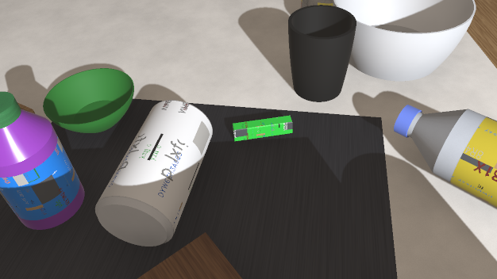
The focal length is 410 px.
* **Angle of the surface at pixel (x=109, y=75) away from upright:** 23 degrees
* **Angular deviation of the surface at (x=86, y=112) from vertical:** 90 degrees
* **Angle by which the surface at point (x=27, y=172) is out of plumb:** 1 degree
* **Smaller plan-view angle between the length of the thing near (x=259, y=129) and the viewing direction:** 85 degrees
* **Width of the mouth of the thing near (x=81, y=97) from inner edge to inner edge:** 9.5 centimetres
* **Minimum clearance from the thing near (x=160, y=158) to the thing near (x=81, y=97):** 3.9 centimetres
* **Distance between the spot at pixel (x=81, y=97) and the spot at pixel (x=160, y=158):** 20.2 centimetres
